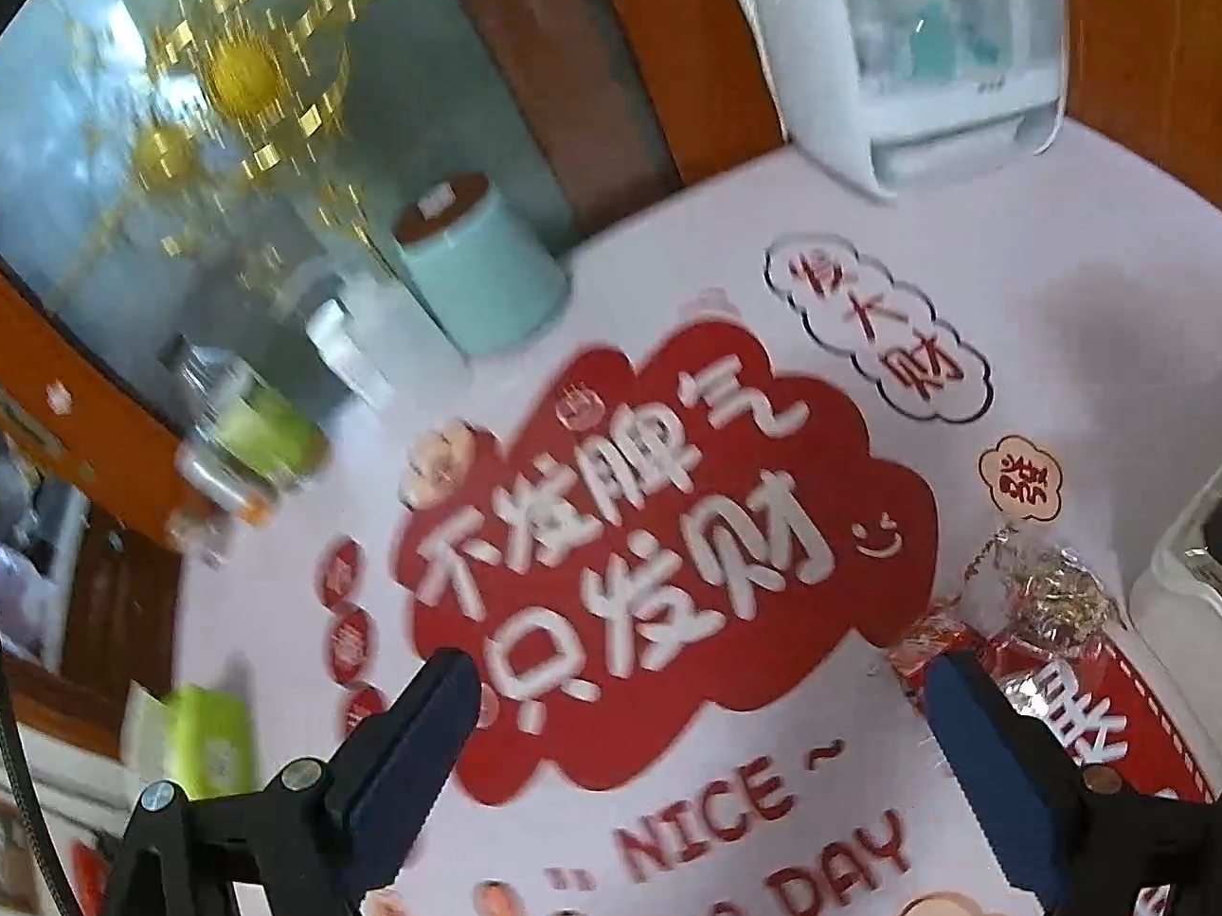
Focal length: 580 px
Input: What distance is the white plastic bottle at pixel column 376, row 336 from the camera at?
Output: 394 millimetres
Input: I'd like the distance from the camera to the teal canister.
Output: 398 millimetres
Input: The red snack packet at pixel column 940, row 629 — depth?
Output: 260 millimetres
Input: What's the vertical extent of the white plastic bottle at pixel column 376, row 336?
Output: 115 millimetres
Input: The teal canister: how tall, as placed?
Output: 133 millimetres
